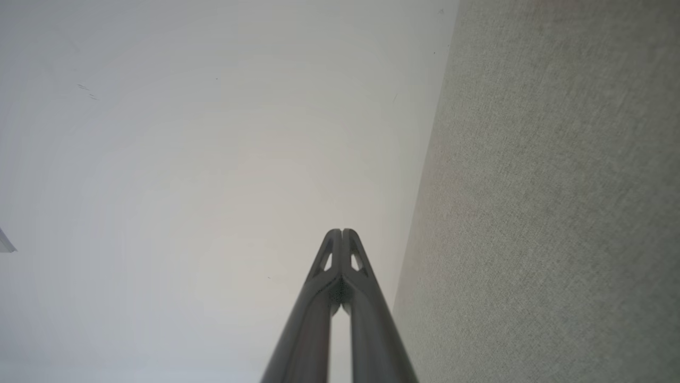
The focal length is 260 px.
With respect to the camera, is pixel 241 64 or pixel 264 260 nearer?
pixel 241 64

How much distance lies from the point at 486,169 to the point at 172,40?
55.8 centimetres

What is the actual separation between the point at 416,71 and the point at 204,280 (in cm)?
78.5

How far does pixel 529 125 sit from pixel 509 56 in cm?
6.0

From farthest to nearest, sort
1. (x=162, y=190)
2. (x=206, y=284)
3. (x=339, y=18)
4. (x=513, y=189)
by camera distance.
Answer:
(x=206, y=284) → (x=162, y=190) → (x=339, y=18) → (x=513, y=189)

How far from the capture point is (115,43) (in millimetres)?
468

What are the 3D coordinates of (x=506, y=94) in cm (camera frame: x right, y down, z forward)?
(12.3, -7.1, 19.1)

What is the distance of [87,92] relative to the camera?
0.510 meters

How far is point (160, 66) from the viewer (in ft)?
1.615

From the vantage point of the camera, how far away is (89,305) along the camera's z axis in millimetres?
824

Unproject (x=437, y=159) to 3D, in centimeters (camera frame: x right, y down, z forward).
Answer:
(11.9, -3.8, 31.8)

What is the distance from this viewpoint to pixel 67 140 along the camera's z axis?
0.557 metres

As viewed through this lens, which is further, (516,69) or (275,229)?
(275,229)

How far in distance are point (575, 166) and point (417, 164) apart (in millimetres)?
481

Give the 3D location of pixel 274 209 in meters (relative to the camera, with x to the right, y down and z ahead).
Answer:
(-0.161, 0.048, 0.660)

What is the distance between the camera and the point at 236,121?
552 mm

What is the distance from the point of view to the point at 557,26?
0.147 m

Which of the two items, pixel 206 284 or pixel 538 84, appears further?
pixel 206 284

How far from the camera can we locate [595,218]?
4.89 inches

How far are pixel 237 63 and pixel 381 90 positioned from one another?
282 millimetres

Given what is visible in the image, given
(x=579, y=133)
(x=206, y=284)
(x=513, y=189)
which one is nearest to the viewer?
(x=579, y=133)

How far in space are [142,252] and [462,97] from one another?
857 millimetres

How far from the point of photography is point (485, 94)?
21.8 centimetres
